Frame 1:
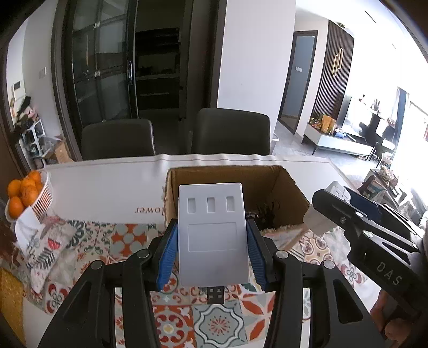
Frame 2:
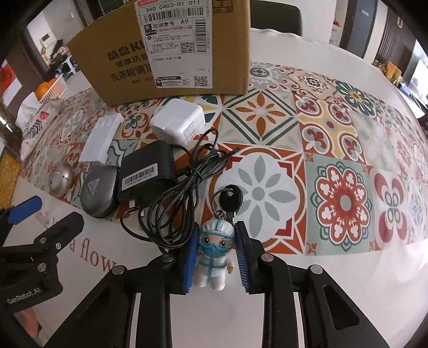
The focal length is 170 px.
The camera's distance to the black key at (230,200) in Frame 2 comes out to 12.6 cm.
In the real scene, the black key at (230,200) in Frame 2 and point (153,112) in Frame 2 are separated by 15.8 cm, point to point.
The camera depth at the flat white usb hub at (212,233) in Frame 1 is 11.0 cm.
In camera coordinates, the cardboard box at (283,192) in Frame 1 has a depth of 32.4 cm.
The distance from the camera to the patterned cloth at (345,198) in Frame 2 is 12.6 cm.
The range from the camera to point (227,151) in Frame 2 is 15.7 cm.
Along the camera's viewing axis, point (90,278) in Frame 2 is 11.9 cm out.
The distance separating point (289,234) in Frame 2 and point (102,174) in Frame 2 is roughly 17.8 cm.
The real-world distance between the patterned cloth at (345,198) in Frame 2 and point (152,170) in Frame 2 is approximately 17.9 cm.
